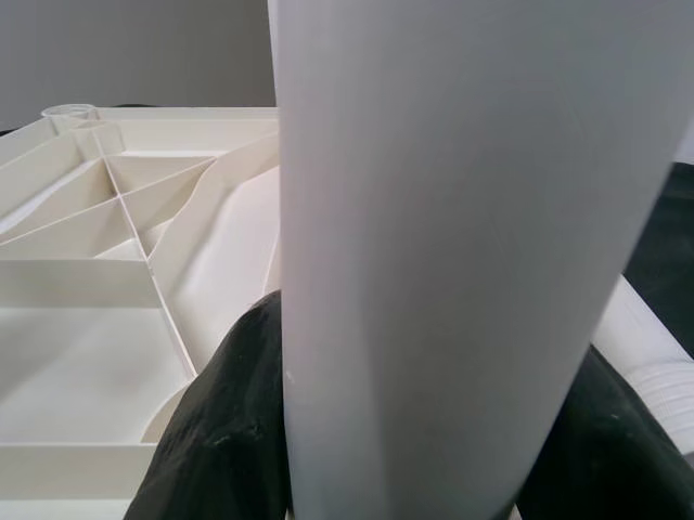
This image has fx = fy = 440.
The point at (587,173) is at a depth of 1.9 in.
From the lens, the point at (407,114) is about 1.9 in away.
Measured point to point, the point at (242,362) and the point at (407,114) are 1.6 in apart.
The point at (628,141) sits 1.9 in from the camera.
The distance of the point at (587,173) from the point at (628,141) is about 0.2 in.
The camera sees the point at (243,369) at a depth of 2.4 in.
